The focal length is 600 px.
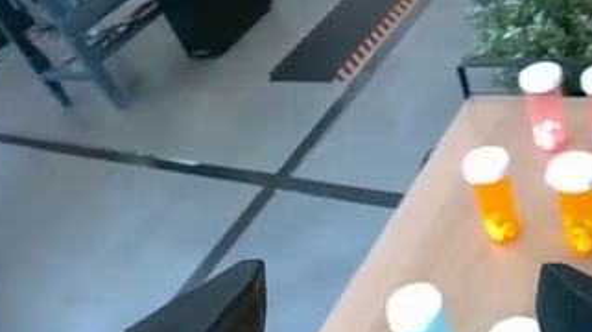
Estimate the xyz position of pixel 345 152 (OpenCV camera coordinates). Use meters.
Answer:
(0.194, -0.051, 2.261)

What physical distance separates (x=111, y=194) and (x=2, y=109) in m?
1.75

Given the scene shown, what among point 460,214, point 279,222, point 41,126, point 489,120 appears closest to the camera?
point 460,214

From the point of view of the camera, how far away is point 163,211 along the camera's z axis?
2428mm

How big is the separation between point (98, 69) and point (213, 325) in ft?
11.04

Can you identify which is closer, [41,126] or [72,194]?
[72,194]

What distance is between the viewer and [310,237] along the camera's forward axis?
197.2cm

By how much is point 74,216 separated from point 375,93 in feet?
4.56

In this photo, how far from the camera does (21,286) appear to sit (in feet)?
7.90

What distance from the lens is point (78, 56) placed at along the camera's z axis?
3196 millimetres

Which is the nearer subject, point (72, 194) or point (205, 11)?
point (72, 194)

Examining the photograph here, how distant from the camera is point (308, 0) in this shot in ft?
11.44

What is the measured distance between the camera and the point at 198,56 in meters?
3.47

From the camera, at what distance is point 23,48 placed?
11.868 feet

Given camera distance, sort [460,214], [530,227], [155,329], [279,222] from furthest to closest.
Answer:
[279,222] → [460,214] → [530,227] → [155,329]

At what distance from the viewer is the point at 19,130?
3.64 m

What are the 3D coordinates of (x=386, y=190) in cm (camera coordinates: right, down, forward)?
(30.8, 8.5, 199.8)

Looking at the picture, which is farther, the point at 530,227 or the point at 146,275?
the point at 146,275

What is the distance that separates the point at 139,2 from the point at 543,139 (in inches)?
147.41

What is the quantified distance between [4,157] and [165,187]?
52.53 inches

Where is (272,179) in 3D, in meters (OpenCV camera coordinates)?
(-0.085, 0.054, 2.303)

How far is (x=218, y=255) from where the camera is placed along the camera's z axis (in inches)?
82.35

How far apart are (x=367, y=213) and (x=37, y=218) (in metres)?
1.60
